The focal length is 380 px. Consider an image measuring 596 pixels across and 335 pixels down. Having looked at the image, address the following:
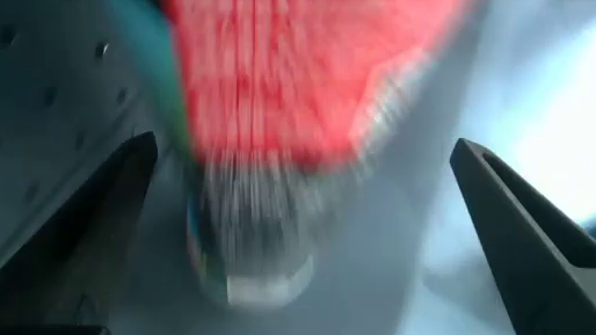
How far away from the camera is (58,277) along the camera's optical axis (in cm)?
6.9

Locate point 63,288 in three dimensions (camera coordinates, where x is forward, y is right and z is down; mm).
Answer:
(68, -44, 23)

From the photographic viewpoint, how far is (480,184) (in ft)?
0.360

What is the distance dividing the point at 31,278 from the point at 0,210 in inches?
3.02

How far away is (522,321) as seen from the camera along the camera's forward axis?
0.091 meters

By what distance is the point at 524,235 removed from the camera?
9.0cm

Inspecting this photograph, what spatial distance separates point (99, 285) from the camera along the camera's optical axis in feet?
0.275

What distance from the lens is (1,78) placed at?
111mm

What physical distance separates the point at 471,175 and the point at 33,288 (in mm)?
112

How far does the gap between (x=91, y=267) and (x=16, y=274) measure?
0.014 meters

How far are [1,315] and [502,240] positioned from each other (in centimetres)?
10.9

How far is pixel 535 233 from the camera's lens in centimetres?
8.7

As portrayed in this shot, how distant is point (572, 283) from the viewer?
7.6cm

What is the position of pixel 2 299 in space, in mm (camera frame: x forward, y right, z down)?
(63, -52, 23)
